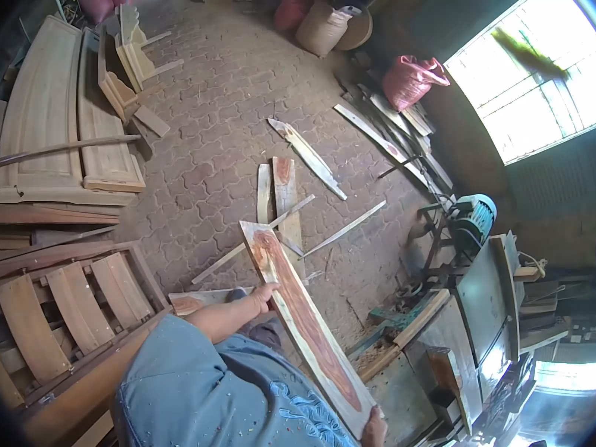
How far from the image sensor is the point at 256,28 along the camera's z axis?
66.23 inches

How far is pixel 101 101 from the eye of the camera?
0.961 meters

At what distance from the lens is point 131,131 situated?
3.998 ft

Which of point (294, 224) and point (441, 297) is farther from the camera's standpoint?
point (294, 224)

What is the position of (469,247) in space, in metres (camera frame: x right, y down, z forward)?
(1.140, 0.170, 1.215)

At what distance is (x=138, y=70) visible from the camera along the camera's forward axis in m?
1.150

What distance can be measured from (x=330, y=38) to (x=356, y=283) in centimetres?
211.4

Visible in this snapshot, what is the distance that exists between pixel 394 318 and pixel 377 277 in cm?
41.3

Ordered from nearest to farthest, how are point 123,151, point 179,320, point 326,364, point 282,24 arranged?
point 179,320, point 326,364, point 123,151, point 282,24

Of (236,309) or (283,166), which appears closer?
(236,309)

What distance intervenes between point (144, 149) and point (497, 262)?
2228 millimetres

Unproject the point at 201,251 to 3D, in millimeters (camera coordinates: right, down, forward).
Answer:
(-576, 169, 1283)

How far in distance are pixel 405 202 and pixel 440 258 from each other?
649 mm

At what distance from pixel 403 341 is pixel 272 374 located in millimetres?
521

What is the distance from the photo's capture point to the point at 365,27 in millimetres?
1480

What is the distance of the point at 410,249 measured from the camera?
65.06 inches

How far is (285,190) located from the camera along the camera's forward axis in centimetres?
144.8

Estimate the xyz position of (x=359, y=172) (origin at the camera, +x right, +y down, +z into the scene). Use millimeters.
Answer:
(464, -384, 1660)

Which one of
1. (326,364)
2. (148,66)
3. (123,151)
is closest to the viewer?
(326,364)

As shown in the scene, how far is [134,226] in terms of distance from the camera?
47.32 inches

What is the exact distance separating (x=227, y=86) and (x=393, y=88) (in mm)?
1331

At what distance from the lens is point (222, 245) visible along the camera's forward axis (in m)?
1.319

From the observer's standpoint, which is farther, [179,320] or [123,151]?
[123,151]
